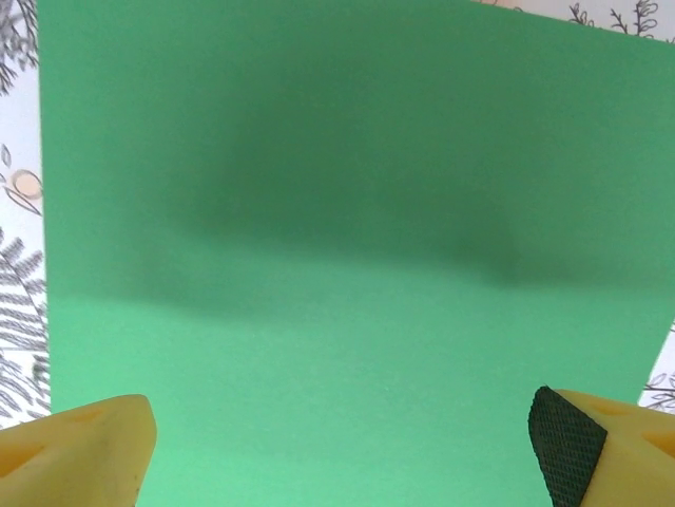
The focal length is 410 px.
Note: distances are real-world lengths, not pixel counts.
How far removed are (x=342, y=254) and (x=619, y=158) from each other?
0.267ft

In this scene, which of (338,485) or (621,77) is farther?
(338,485)

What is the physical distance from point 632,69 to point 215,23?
0.351ft

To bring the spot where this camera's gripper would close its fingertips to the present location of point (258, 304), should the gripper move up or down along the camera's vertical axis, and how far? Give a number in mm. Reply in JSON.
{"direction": "up", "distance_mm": 20}

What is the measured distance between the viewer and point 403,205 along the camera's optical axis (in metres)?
0.115

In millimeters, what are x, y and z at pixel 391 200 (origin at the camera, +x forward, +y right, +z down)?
(114, 14, -15)

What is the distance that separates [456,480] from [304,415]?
0.060 meters

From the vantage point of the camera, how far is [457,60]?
10.4cm

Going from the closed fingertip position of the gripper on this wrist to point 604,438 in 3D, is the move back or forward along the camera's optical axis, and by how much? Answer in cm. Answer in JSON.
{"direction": "back", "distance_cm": 2.4}

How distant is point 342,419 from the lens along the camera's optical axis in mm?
135

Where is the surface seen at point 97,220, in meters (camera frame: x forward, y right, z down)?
(0.114, -0.068, -0.009)

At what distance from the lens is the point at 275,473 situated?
141 millimetres

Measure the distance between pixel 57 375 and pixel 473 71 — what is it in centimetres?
15.1

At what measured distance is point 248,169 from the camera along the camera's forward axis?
0.111 metres

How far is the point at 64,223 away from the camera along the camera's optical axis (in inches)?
4.47

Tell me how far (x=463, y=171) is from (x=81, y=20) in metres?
0.103

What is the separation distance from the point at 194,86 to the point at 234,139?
0.016 meters

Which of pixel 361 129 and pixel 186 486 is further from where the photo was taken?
pixel 186 486

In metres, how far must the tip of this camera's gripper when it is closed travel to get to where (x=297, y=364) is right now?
0.038

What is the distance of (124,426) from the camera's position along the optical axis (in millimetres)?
81

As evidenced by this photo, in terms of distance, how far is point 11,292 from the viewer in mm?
119

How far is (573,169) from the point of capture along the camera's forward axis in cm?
11.3

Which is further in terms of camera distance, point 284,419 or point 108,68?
point 284,419

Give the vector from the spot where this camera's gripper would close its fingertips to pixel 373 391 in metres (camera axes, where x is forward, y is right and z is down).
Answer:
(0.039, 0.009, 0.009)

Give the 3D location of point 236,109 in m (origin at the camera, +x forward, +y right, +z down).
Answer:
(0.106, -0.027, -0.037)
